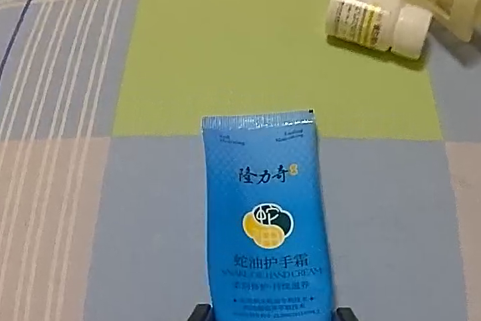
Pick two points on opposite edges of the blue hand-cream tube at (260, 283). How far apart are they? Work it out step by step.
Real size ≈ 3.9 cm
Edges: (210, 287), (331, 279)
Size in the image = √((331 − 210)² + (287 − 279)²) = 121 px
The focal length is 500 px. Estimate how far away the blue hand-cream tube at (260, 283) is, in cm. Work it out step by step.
Distance = focal length × real size / size in the image = 500 × 3.9 / 121 = 16.1 cm
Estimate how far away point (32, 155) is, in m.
0.208
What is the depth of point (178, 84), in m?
0.223
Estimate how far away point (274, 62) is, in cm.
22.8
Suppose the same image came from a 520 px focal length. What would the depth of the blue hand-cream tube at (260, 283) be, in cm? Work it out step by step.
Distance = focal length × real size / size in the image = 520 × 3.9 / 121 = 16.8 cm
